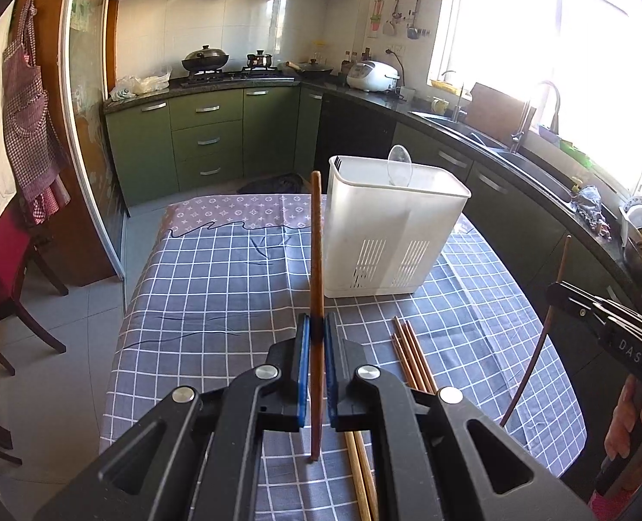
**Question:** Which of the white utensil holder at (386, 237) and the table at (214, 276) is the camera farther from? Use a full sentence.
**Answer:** Of the white utensil holder at (386, 237) and the table at (214, 276), the one with the larger depth is the table.

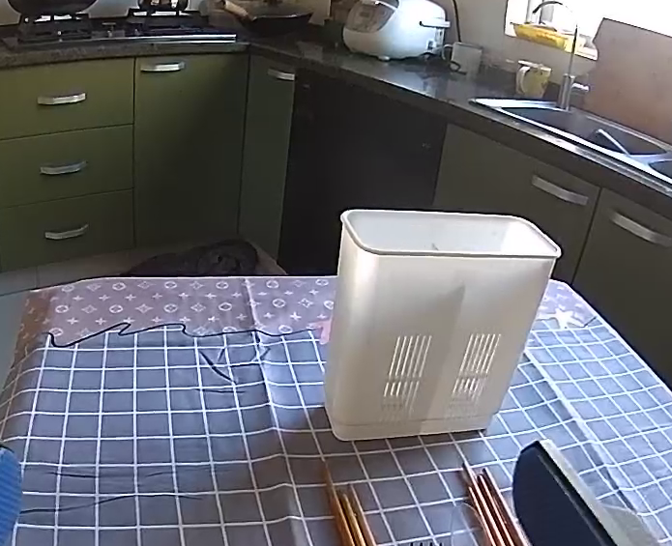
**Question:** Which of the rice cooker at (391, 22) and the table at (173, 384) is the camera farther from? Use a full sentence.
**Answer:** Of the rice cooker at (391, 22) and the table at (173, 384), the one with the larger depth is the rice cooker.

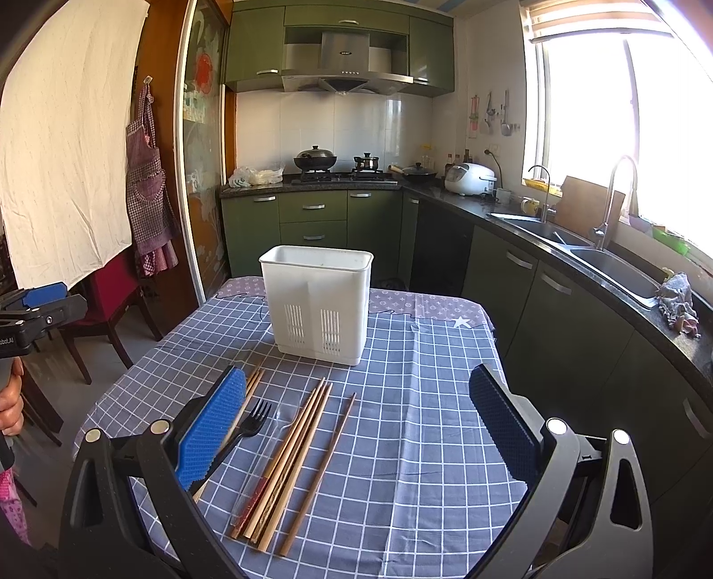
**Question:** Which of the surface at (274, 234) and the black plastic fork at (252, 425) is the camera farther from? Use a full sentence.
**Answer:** Of the surface at (274, 234) and the black plastic fork at (252, 425), the one with the larger depth is the surface at (274, 234).

